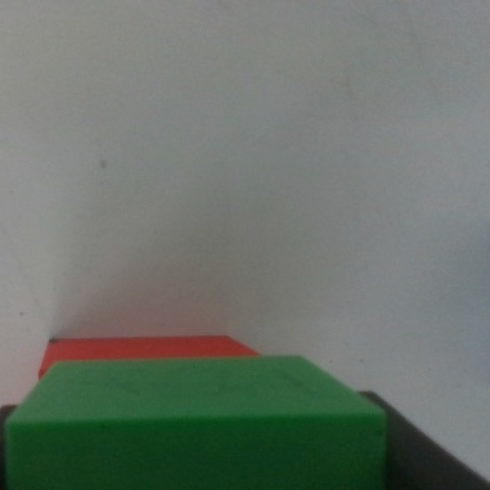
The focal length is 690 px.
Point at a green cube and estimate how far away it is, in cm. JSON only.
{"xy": [195, 450], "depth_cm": 9.0}
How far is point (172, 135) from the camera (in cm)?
18.6
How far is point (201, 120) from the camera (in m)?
0.187
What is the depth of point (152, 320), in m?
0.188
